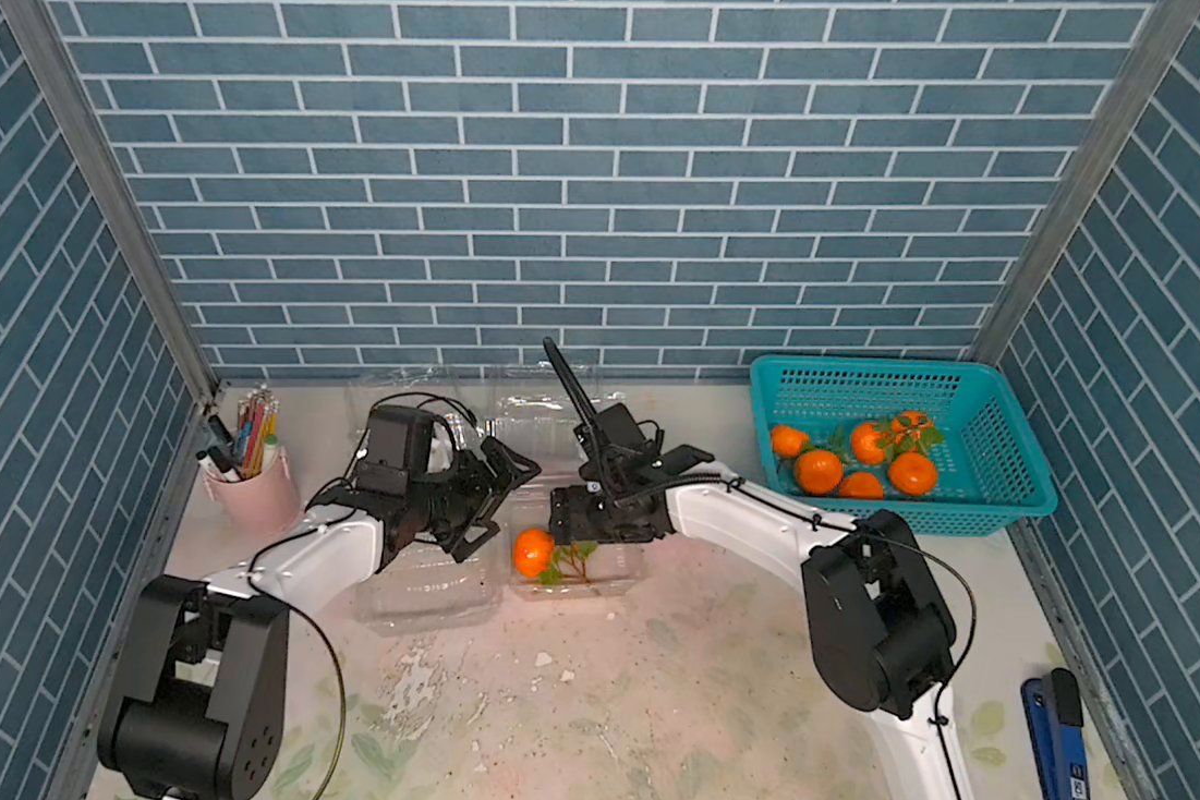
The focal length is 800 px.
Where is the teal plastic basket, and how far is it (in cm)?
(990, 477), 108.4 cm
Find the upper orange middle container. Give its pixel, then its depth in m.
(867, 437), 1.096 m
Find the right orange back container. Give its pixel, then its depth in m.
(911, 473), 1.079 m
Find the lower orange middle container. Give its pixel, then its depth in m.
(913, 422), 1.104 m
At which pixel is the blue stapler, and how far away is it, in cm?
(1053, 700), 87.5 cm
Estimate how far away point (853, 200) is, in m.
1.030
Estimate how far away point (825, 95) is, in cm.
92.4
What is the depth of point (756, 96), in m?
0.928
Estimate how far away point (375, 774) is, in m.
0.866
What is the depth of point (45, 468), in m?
0.876
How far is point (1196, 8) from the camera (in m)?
0.834
